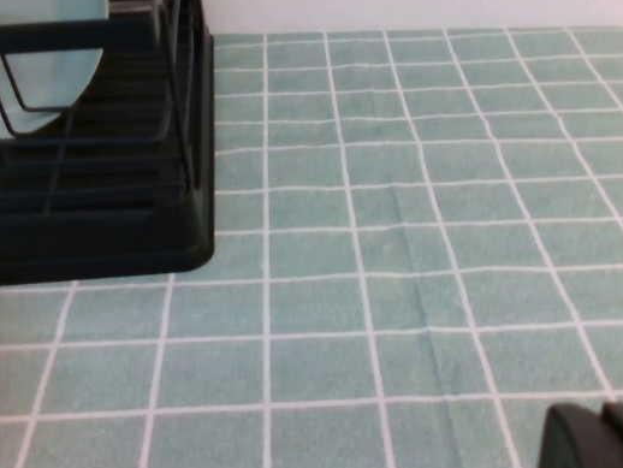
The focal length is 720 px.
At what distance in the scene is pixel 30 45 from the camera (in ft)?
1.01

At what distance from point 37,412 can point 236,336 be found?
3.81 inches

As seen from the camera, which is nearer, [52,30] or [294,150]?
[52,30]

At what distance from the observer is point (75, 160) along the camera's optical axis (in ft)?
1.35

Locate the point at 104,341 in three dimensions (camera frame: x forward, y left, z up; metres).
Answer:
(0.355, 0.102, -0.053)

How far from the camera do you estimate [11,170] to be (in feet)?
1.35

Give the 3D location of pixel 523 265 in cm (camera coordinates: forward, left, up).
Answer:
(40.0, -11.6, -1.7)

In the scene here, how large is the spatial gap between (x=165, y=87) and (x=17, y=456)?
274mm

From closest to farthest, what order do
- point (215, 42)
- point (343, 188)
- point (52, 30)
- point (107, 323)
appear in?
1. point (52, 30)
2. point (107, 323)
3. point (343, 188)
4. point (215, 42)

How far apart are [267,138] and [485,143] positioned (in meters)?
0.14

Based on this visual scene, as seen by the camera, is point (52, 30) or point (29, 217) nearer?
point (52, 30)

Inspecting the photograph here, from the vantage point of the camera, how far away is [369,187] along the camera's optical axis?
448mm

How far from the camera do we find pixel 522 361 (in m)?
0.35

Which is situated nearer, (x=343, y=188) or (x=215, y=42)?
(x=343, y=188)

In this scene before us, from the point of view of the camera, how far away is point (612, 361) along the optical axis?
0.35 meters

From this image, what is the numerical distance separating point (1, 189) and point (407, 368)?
23.8 cm

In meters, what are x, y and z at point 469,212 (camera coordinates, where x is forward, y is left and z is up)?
(0.432, -0.093, 0.013)

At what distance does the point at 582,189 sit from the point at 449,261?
0.361 ft

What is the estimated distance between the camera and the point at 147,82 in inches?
19.76

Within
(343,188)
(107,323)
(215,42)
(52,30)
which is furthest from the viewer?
(215,42)

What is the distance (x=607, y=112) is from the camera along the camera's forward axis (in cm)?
51.6

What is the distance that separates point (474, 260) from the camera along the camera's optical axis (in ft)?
1.32

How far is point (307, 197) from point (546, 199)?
144 mm
